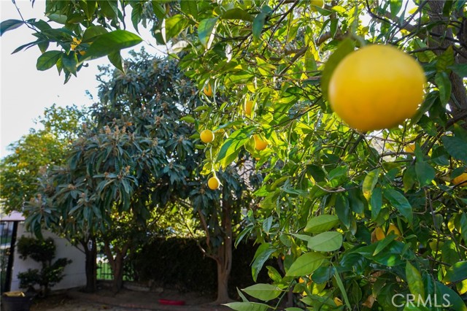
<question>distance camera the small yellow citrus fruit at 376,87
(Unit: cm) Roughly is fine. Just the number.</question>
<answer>43</answer>
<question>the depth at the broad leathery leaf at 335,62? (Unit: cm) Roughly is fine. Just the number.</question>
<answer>44</answer>
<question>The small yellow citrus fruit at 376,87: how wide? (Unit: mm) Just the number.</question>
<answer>65</answer>
